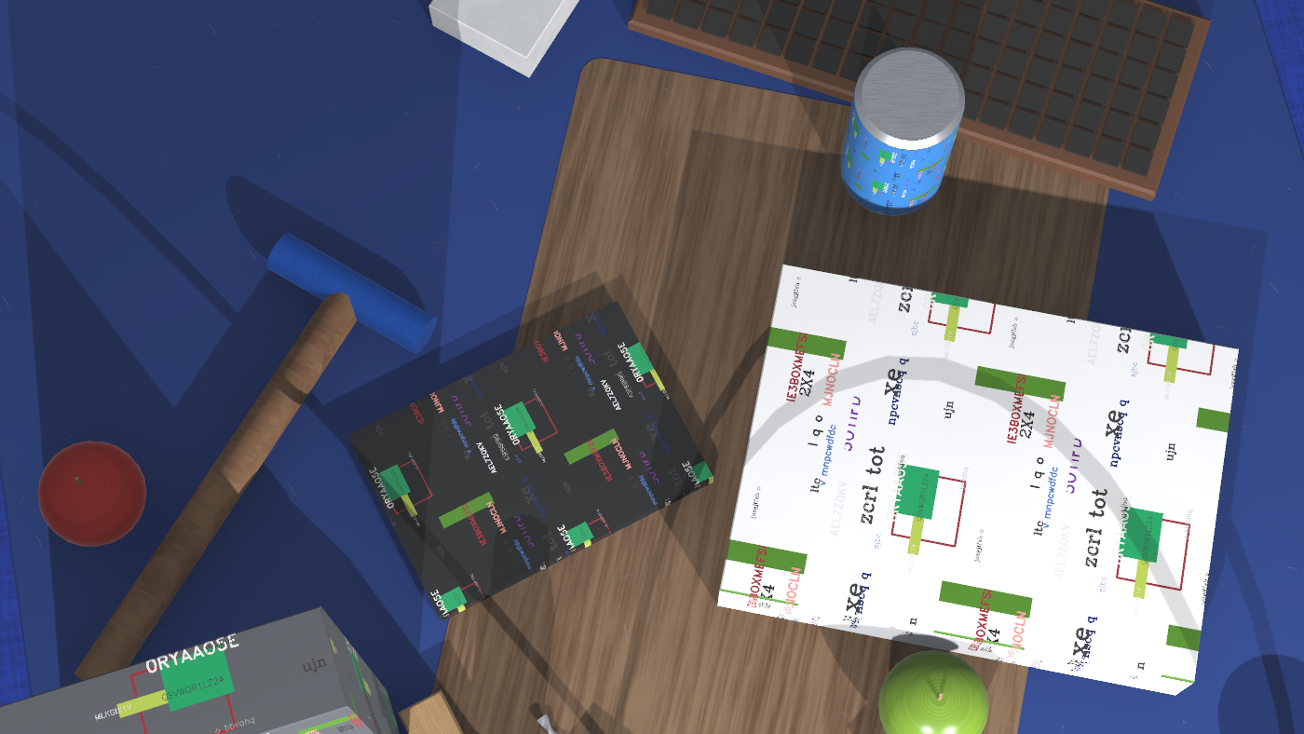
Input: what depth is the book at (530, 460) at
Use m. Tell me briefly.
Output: 1.43 metres or so.
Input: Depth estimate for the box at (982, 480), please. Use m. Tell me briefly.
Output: 1.38 metres or so.
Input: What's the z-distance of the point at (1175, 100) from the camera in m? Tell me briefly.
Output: Somewhere near 1.49 metres.
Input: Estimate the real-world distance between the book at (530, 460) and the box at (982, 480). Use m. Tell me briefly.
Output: Just about 0.28 metres.
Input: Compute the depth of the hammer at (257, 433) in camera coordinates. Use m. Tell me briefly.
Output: Somewhere near 1.42 metres.
